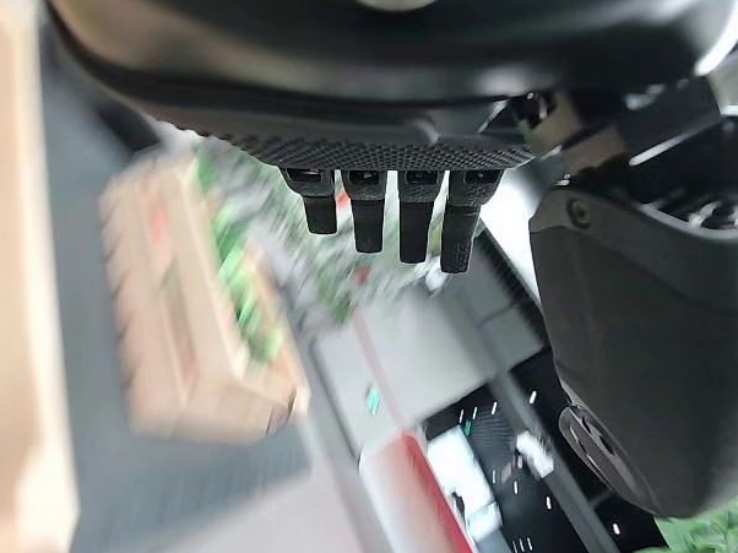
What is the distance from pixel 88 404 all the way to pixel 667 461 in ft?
1.402

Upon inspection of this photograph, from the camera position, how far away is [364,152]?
0.081 meters

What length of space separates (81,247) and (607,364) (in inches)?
20.22

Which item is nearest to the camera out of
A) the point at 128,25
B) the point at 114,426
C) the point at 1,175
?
the point at 128,25

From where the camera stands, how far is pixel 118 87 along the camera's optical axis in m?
0.056

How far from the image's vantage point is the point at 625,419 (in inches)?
2.82

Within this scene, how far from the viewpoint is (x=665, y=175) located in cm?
5.3

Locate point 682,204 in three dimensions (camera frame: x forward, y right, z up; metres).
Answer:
(0.051, 0.044, 0.010)

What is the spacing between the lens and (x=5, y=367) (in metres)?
0.199

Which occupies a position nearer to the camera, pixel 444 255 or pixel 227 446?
pixel 444 255

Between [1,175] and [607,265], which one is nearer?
[607,265]

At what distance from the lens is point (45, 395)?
19.2 cm

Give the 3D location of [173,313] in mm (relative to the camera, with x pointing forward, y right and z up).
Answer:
(441, -226, -43)

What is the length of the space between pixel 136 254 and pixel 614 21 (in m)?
0.535

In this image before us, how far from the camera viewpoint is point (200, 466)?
0.470 meters

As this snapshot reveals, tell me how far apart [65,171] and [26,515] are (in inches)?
16.75

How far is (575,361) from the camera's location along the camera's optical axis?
7.9cm

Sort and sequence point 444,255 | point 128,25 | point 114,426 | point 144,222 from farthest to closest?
point 144,222, point 114,426, point 444,255, point 128,25

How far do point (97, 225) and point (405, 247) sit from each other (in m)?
0.465

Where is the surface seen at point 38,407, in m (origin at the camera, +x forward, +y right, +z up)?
(0.188, -0.162, -0.064)

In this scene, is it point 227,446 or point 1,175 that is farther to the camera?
point 227,446

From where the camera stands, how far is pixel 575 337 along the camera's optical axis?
0.248ft

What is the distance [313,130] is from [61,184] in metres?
0.520
